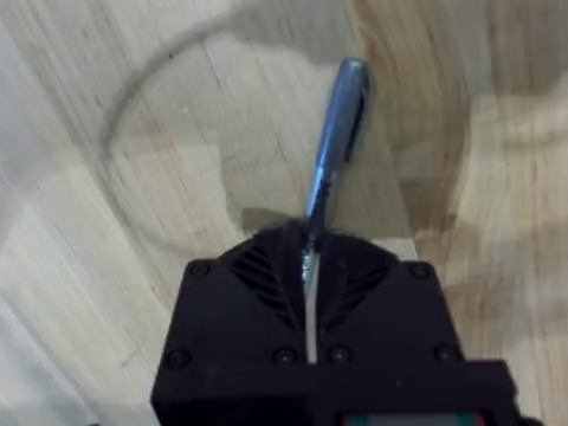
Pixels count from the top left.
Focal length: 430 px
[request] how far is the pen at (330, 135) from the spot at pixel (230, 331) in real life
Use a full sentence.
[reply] The distance of the spot at pixel (230, 331) from the pen at (330, 135) is about 0.090 m.
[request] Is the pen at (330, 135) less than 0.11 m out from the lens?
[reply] Nope.
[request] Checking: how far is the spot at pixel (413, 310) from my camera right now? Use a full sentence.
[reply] The range from the camera to the spot at pixel (413, 310) is 0.141 m.
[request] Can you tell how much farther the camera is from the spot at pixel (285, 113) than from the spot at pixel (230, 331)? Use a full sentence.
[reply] The depth gap between the spot at pixel (230, 331) and the farther spot at pixel (285, 113) is 0.043 m.
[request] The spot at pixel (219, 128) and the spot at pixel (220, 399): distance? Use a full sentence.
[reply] A string stretched from the spot at pixel (219, 128) to the spot at pixel (220, 399) would measure 0.114 m.
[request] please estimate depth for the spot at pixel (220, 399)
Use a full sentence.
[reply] From the lens, the spot at pixel (220, 399) is about 0.115 m away.
